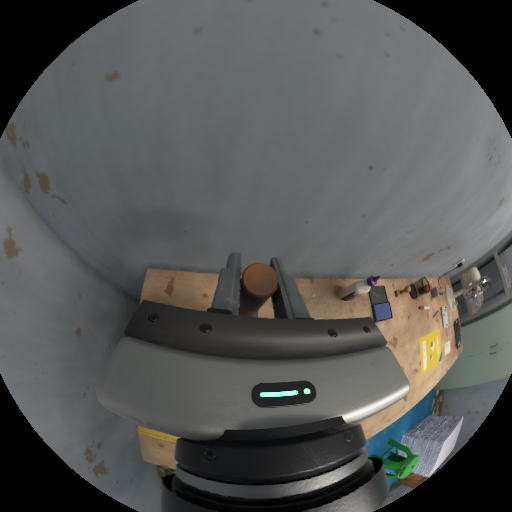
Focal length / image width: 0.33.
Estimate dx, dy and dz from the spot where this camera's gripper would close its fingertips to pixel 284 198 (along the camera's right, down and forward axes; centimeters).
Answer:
(4.5, -9.7, 9.9)

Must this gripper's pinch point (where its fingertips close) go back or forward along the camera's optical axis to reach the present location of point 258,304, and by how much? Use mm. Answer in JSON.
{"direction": "back", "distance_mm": 33}

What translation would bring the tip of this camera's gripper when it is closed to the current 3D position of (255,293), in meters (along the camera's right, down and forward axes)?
(0.001, 0.015, -0.049)

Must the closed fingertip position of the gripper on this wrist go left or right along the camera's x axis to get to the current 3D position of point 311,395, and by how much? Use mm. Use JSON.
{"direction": "right", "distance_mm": 17}

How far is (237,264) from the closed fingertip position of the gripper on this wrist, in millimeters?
28

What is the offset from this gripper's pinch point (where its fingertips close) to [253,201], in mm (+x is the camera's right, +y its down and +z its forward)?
(-3, -93, 105)

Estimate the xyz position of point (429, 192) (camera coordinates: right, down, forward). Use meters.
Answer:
(0.346, -0.127, 0.193)

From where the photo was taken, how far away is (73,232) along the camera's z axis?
0.910 ft

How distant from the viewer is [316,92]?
4.31 inches

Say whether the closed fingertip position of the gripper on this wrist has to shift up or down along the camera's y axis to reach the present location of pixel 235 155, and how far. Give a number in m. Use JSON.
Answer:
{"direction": "up", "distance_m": 0.134}

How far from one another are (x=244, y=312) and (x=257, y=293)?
0.192ft

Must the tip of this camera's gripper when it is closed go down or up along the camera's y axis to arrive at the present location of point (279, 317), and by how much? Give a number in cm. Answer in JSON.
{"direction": "down", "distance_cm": 2.9}

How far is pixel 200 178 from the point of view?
0.213 metres

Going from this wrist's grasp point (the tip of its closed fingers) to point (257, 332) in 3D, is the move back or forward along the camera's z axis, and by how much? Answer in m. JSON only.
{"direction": "back", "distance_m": 0.095}

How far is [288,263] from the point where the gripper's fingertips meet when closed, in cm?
30.7

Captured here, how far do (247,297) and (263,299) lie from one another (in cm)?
1.1

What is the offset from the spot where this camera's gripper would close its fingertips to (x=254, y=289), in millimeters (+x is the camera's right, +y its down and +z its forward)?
(0, 13, -48)

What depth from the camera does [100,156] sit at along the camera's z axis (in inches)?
5.63

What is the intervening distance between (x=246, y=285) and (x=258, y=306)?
0.105ft

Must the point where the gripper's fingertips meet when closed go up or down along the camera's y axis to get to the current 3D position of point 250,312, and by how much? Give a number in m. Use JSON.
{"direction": "down", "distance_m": 0.043}
